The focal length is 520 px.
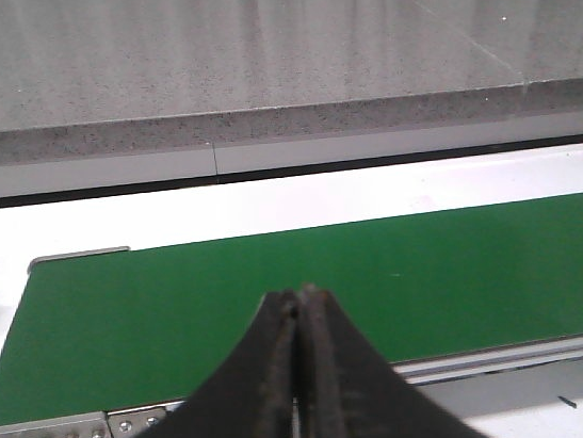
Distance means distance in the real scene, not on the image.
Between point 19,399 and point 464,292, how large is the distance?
0.985ft

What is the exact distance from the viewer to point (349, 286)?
1.288 ft

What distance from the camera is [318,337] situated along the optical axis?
94 mm

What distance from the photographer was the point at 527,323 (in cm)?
35.4

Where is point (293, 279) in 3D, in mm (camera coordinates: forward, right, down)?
(400, 2, 46)

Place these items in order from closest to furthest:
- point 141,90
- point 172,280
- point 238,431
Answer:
point 238,431 → point 172,280 → point 141,90

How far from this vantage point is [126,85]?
25.41 inches

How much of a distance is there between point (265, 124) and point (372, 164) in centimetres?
15.2

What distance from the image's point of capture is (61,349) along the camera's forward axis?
13.92 inches

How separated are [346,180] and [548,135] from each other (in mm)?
273

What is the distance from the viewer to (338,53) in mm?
722

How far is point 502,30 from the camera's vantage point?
784 mm

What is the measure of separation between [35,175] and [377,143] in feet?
1.321

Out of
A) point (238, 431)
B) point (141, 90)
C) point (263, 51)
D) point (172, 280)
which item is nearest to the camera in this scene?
point (238, 431)

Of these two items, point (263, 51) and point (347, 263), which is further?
point (263, 51)

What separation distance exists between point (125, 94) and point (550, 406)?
1.758 ft

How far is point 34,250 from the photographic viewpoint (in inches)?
21.38

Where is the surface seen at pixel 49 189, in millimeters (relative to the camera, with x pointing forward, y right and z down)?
(615, -282, -35)

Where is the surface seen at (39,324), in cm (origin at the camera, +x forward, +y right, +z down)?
(37.2, -17.6, 7.4)

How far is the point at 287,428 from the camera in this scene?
0.242ft

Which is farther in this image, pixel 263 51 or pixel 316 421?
pixel 263 51

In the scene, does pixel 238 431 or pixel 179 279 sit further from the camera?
pixel 179 279

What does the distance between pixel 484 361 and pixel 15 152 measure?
0.511 metres
